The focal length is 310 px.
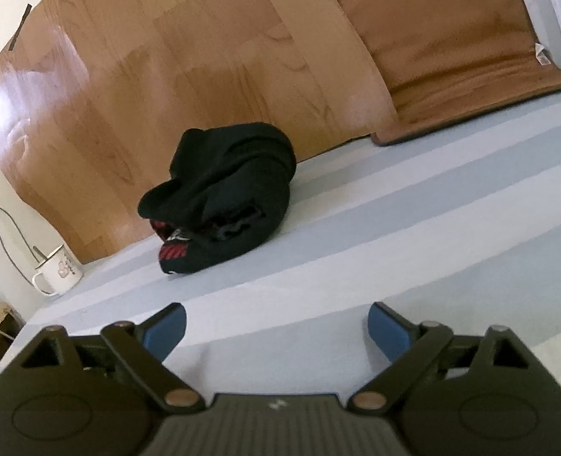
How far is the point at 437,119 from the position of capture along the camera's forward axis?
332 mm

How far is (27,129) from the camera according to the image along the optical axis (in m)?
0.470

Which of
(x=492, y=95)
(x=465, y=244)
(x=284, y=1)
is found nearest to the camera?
(x=465, y=244)

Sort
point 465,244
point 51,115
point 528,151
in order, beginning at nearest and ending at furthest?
point 465,244
point 528,151
point 51,115

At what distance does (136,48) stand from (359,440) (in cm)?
56.1

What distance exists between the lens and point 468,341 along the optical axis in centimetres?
8.1

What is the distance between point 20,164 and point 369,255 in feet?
2.310

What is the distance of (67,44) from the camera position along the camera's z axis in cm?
40.5

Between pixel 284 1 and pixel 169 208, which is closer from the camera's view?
pixel 169 208

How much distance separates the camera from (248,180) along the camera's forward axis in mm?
297

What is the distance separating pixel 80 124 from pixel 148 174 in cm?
17.0

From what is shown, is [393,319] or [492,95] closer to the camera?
[393,319]

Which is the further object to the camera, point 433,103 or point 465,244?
point 433,103

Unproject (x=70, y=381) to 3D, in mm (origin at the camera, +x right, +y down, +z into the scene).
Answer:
(-46, 34, 52)

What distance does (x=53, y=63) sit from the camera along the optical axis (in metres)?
0.417

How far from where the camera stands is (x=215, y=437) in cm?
4.5

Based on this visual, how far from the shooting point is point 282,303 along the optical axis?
21.1 cm

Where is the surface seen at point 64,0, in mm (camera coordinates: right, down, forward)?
(-396, -423, 366)

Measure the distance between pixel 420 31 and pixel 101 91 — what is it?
530 mm

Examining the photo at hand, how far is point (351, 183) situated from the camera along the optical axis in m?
0.325

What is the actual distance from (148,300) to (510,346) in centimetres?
32.9

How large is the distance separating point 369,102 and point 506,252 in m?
0.346

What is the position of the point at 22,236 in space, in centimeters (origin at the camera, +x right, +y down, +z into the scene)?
(-68.6, 1.9, 64.0)
